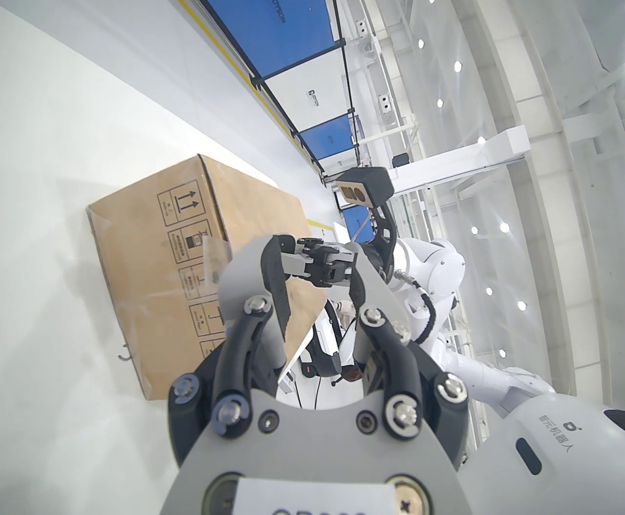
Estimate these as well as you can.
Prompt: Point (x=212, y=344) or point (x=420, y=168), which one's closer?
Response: Point (x=212, y=344)

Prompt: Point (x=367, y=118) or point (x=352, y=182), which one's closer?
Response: Point (x=352, y=182)

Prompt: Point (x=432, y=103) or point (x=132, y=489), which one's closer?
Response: Point (x=132, y=489)

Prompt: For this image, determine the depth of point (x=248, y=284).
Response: Approximately 9.6 centimeters

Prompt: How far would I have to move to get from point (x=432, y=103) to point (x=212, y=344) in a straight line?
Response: Approximately 643.6 centimeters

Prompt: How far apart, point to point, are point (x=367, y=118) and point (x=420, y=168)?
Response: Approximately 168.4 centimeters

